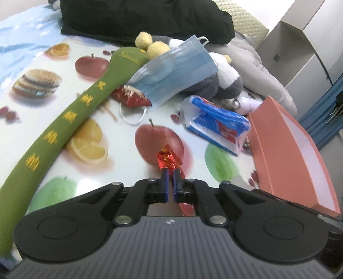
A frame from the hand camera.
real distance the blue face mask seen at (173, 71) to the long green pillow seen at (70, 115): 19.2 cm
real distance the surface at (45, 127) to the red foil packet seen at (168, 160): 17.2 cm
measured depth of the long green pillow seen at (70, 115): 16.8 cm
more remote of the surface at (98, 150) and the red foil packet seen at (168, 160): the surface at (98, 150)
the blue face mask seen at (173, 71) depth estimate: 27.8 cm
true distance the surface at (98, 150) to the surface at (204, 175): 16.8 cm
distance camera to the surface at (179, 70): 27.4 cm
